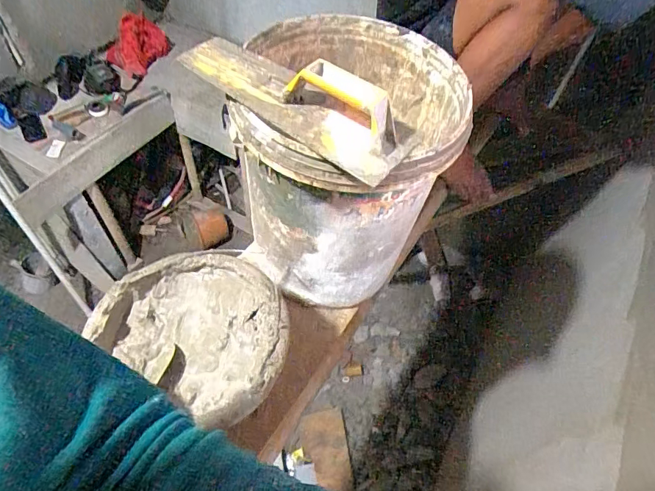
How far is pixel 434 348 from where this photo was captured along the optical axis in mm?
2149

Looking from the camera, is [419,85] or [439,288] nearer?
[419,85]

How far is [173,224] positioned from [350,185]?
2185mm

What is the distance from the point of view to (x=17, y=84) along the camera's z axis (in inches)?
69.11

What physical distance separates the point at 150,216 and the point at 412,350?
159.4 cm

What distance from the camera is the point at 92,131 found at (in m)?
1.851

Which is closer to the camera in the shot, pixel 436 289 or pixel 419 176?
pixel 419 176

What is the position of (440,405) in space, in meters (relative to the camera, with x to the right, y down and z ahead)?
(0.516, 0.729, 1.999)

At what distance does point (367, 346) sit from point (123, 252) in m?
1.282

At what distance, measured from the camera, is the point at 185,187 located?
2.415 meters

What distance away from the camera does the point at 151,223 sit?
2465 mm

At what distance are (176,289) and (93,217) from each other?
164.1 centimetres

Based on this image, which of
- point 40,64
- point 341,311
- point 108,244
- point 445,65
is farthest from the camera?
point 108,244

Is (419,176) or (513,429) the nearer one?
(419,176)

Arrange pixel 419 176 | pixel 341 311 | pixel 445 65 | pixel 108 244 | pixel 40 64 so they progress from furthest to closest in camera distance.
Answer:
pixel 108 244, pixel 40 64, pixel 341 311, pixel 445 65, pixel 419 176

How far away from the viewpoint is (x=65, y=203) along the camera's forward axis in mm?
1865

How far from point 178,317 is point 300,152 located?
0.944 feet

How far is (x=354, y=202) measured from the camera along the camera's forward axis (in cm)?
52.9

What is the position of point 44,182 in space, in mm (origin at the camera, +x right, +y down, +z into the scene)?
(-1162, -258, 1798)

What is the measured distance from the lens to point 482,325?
2192 mm

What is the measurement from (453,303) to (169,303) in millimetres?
1978

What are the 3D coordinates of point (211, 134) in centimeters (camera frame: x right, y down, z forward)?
(-55.9, -53.3, 210.9)

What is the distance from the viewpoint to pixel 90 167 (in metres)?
1.866
